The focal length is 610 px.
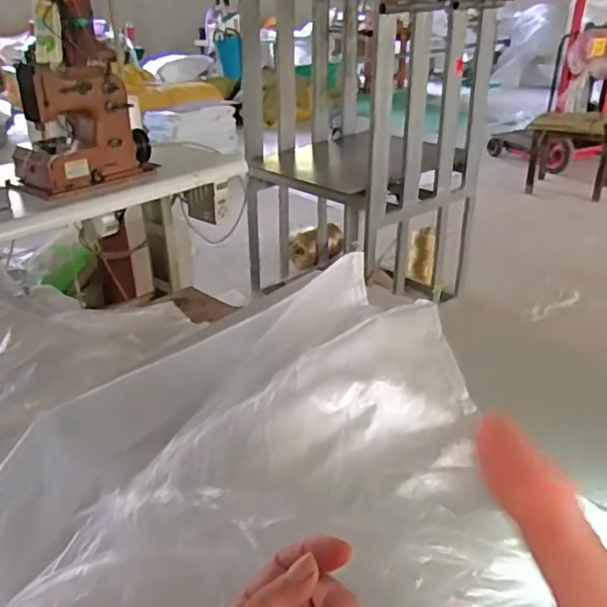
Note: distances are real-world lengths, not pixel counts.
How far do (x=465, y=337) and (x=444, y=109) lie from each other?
2.295 feet

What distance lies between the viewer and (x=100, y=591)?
0.465 metres

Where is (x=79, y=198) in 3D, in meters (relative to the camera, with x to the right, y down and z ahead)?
(-0.555, -0.260, 1.488)

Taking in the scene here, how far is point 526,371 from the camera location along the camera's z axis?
1.706 meters

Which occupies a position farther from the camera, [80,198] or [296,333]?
[80,198]

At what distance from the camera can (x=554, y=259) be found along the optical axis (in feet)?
8.090

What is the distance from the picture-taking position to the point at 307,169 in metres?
2.300

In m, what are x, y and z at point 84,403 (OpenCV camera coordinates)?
(-0.233, 0.106, 0.640)

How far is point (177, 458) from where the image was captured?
541 mm

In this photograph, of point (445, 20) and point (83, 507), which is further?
point (445, 20)

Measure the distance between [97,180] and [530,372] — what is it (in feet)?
4.096

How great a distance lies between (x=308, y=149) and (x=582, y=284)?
1132mm

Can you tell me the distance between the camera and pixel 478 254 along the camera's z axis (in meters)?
2.474

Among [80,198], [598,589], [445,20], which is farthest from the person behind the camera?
[445,20]

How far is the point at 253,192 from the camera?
224.6 centimetres

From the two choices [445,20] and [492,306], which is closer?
[445,20]

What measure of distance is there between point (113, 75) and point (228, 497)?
1.293 meters

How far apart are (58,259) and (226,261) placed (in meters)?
0.620

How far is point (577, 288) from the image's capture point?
2280 mm

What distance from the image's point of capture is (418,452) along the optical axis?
56.8 cm

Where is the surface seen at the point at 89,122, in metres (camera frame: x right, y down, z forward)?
(-0.544, -0.461, 1.531)

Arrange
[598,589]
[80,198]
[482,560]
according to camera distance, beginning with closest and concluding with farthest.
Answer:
[598,589] < [482,560] < [80,198]

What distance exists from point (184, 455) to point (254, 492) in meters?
0.084
